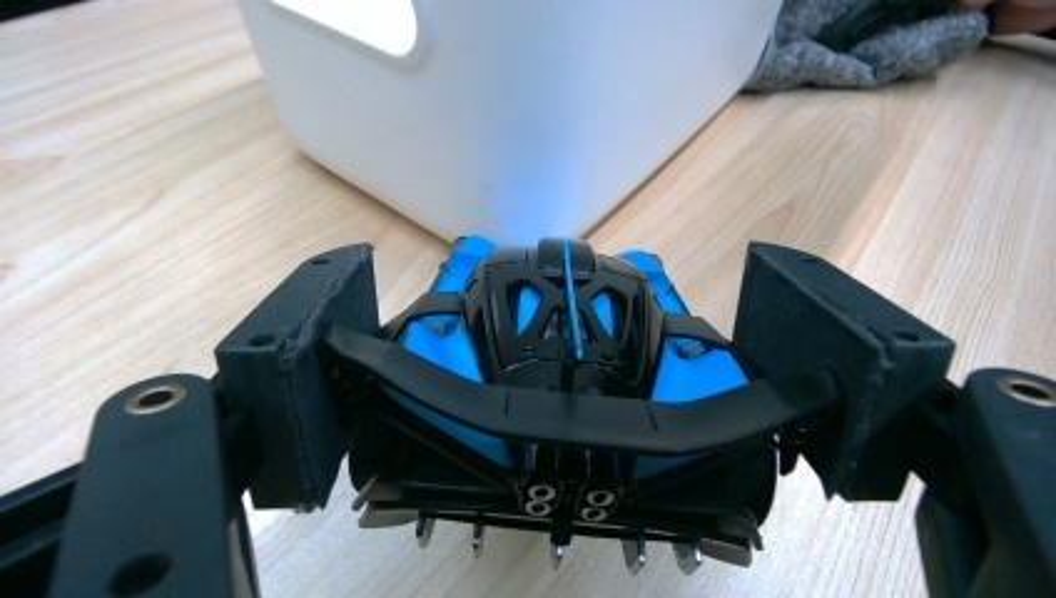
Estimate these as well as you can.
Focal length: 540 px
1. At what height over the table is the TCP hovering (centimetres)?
8.7
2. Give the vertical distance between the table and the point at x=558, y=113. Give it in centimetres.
7.4
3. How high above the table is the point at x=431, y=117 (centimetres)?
6.8
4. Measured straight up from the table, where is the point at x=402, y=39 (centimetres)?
9.1
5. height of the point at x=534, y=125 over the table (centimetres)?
7.1
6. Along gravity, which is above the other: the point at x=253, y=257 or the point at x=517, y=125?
point at x=517, y=125
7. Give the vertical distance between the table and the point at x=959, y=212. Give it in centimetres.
0.0
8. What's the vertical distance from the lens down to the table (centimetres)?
16.6
